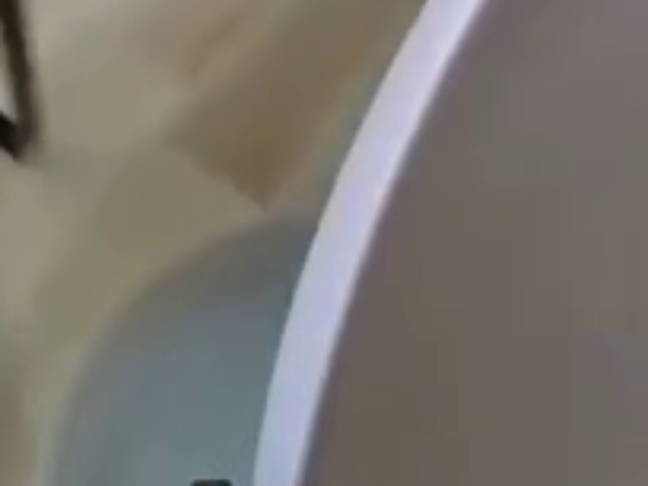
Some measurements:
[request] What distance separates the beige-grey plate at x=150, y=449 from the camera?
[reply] Approximately 12.5 inches
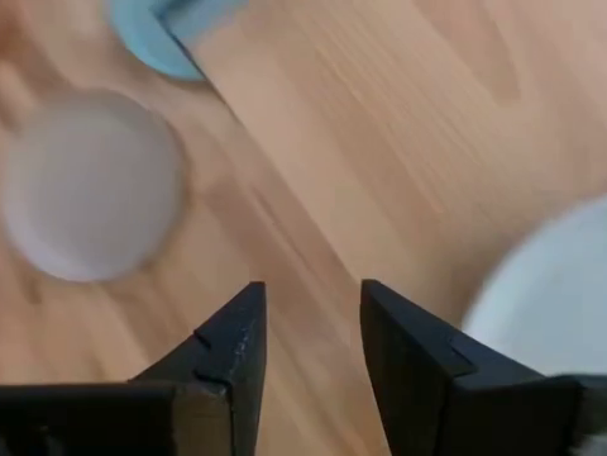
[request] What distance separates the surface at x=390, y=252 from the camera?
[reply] Approximately 8.8 inches
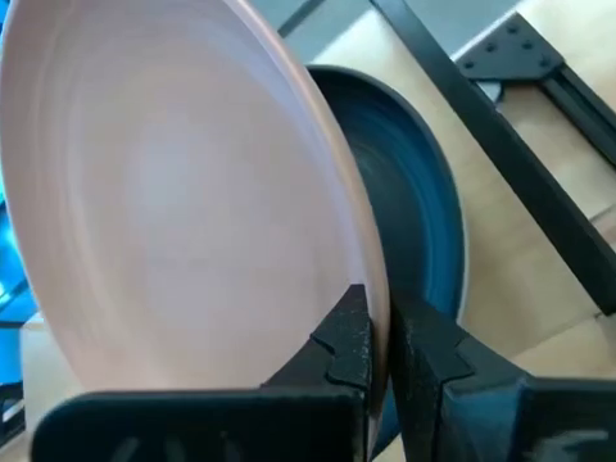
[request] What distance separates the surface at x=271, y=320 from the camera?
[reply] Approximately 5.5 inches
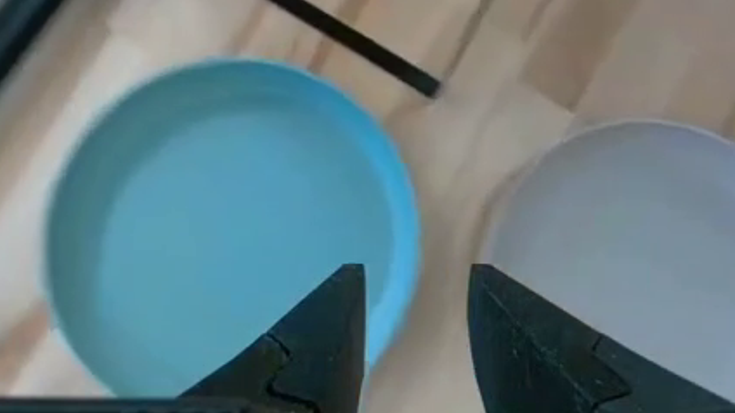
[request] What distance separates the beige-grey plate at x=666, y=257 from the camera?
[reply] Approximately 12.2 inches
